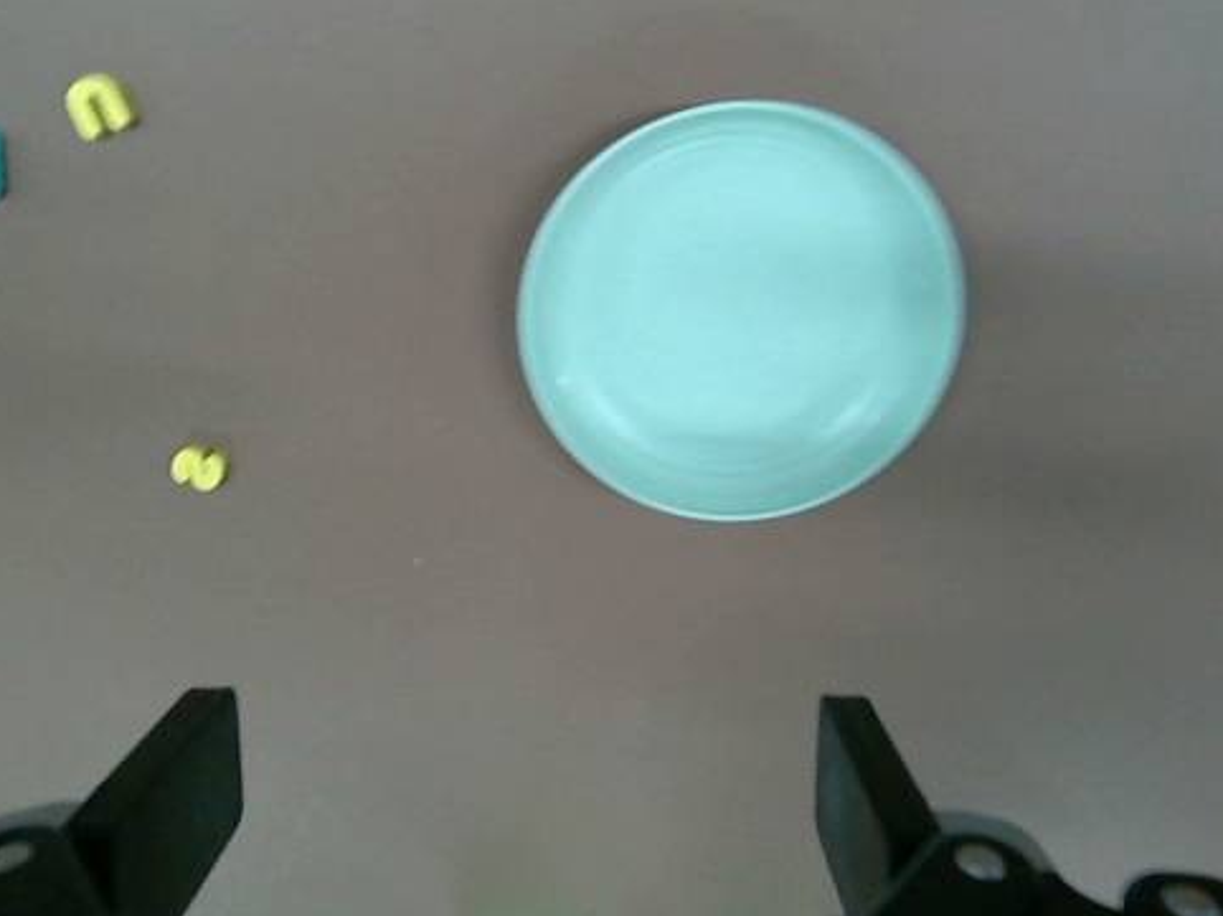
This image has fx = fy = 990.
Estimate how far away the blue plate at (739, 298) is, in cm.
44.8
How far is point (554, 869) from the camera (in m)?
0.584
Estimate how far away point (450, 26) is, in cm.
43.2
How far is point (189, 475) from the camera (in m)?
0.498
